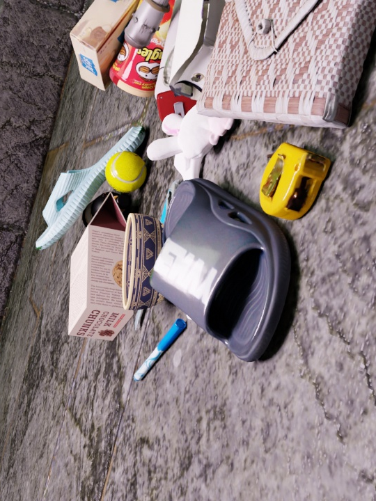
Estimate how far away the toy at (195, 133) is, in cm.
73.5
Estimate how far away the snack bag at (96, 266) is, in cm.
97.5
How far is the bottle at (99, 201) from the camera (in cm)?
107.6
